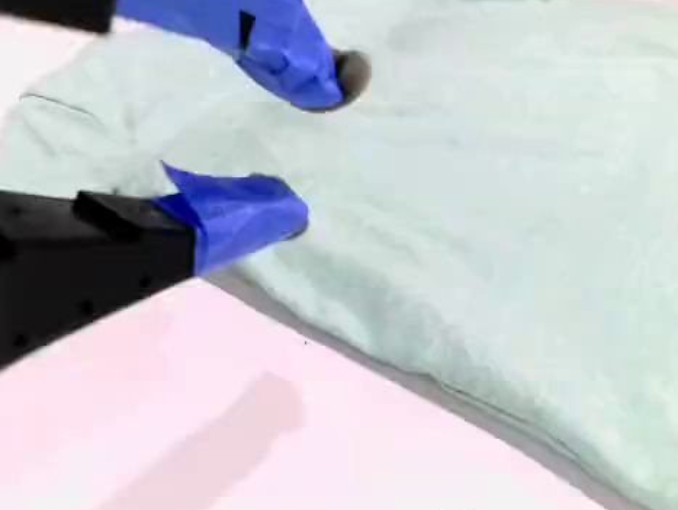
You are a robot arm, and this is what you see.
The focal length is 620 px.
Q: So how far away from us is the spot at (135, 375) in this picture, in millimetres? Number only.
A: 150
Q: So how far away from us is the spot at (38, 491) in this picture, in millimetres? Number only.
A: 130
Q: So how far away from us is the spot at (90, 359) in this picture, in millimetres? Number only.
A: 155
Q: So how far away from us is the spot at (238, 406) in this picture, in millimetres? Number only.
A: 143
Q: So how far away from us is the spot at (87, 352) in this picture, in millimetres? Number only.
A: 156
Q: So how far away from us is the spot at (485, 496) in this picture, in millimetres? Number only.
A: 125
